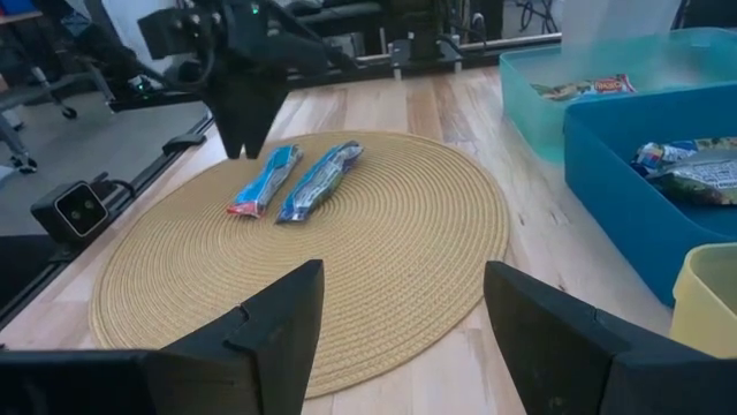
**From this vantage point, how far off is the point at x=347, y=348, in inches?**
Around 9.1 inches.

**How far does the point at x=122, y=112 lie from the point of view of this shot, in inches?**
The depth is 30.8 inches.

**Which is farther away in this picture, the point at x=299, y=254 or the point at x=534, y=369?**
The point at x=299, y=254 is the more distant one.

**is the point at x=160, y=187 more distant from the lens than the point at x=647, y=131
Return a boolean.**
True

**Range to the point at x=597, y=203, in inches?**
11.4 inches.

